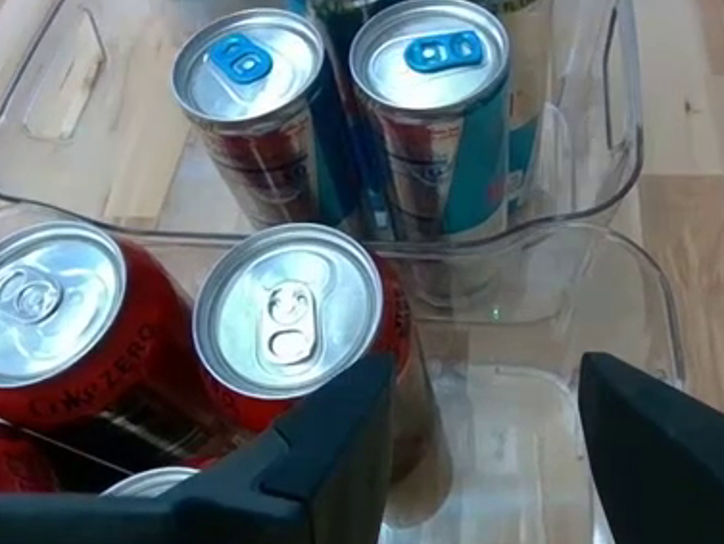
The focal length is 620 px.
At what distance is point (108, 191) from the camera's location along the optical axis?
381mm

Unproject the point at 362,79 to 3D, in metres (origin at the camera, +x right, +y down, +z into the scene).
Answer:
(0.000, -0.061, 0.199)

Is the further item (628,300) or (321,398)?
(628,300)

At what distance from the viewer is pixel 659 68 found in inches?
13.98

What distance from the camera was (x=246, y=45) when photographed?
0.214m

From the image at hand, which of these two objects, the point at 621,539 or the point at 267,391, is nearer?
the point at 621,539

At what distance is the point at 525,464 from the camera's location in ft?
0.868

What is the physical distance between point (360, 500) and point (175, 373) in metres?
0.143

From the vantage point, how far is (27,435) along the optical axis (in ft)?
0.640

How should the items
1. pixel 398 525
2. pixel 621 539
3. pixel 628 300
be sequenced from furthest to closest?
pixel 628 300, pixel 398 525, pixel 621 539

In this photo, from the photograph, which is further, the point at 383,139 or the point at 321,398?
the point at 383,139

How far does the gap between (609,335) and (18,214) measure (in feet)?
1.107

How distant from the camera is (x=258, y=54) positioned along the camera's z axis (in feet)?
0.692

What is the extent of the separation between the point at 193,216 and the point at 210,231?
0.056ft

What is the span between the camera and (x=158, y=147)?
1.285 ft

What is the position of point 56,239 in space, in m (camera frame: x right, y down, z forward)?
(-0.095, -0.010, 0.206)

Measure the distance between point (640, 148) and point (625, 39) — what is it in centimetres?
8.6

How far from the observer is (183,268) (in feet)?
1.130

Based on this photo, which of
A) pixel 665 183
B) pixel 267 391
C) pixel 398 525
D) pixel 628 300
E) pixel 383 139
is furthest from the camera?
pixel 665 183

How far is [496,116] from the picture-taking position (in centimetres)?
20.1

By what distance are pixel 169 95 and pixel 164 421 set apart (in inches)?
10.35

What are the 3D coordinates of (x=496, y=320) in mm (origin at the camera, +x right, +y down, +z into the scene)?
(66, 23, 298)

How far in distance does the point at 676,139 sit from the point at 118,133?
13.12 inches
